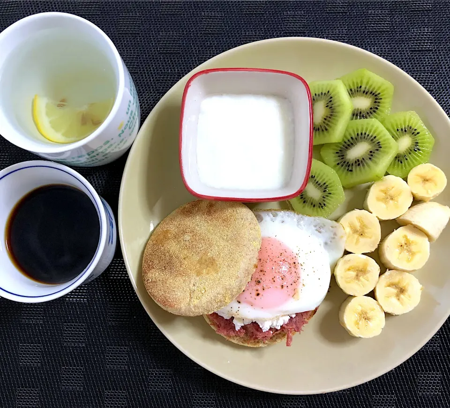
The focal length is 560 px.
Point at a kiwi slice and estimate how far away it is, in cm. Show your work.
Position in the image: (360, 152)
Endpoints: (335, 169), (388, 134)
Span in pixels = sqrt((388 - 335)**2 + (169 - 134)**2) = 64 px
True span ~ 4.7 cm
Distance = focal length * true span / span in pixels = 560 * 4.7 / 64 = 41.1 cm
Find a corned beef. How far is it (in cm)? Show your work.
Position in the image: (257, 330)
Endpoints: (216, 328), (307, 322)
Span in pixels = sqrt((307 - 216)**2 + (328 - 322)**2) = 91 px
True span ~ 6.5 cm
Distance = focal length * true span / span in pixels = 560 * 6.5 / 91 = 40.0 cm
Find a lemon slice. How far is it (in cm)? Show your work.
Position in the image: (68, 118)
Endpoints: (33, 119), (105, 117)
Span in pixels = sqrt((105 - 33)**2 + (119 - 117)**2) = 72 px
True span ~ 4.7 cm
Distance = focal length * true span / span in pixels = 560 * 4.7 / 72 = 36.6 cm
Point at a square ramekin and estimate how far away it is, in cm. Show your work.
Position in the image: (243, 87)
Endpoints: (179, 135), (311, 119)
Span in pixels = sqrt((311 - 179)**2 + (135 - 119)**2) = 133 px
True span ~ 9.0 cm
Distance = focal length * true span / span in pixels = 560 * 9.0 / 133 = 37.9 cm
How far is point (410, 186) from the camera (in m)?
0.406
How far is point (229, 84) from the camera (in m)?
0.385
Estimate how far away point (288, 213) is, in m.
0.417
